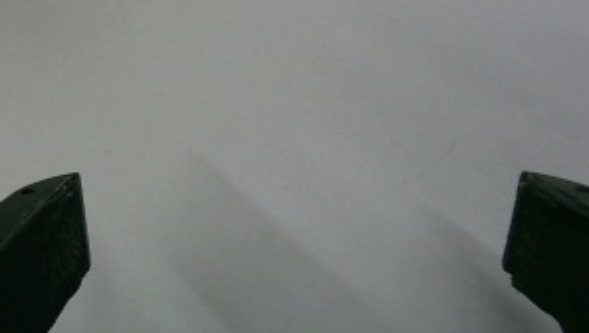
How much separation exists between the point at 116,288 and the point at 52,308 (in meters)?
0.045

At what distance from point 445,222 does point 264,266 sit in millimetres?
50

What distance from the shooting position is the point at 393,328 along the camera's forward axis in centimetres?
10.9

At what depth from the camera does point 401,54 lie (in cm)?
14.7

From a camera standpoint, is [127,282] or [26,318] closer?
[26,318]

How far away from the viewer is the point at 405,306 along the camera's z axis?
111mm

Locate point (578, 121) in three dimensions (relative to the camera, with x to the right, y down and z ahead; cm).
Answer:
(8.1, -1.3, 13.1)

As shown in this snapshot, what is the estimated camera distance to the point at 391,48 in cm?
14.8

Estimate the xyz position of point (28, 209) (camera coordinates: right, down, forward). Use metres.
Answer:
(-0.045, 0.007, 0.069)

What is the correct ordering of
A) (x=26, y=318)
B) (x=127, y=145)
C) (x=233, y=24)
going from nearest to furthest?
(x=26, y=318) → (x=127, y=145) → (x=233, y=24)

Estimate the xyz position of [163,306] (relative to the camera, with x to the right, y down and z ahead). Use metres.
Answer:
(-0.035, 0.038, 0.114)

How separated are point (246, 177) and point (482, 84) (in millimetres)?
79

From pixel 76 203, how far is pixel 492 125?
11.5cm

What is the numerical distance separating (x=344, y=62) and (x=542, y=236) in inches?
3.39

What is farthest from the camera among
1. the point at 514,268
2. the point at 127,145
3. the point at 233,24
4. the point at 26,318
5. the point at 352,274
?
the point at 233,24

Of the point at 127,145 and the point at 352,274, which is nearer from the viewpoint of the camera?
the point at 352,274

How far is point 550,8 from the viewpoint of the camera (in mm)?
151

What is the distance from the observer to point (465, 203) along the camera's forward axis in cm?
12.3

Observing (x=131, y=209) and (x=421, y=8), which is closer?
(x=131, y=209)

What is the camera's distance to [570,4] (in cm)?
15.1

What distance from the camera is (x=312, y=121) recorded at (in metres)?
0.137

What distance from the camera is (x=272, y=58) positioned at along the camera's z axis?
14.9 cm

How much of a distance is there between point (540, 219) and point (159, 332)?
9.1 centimetres
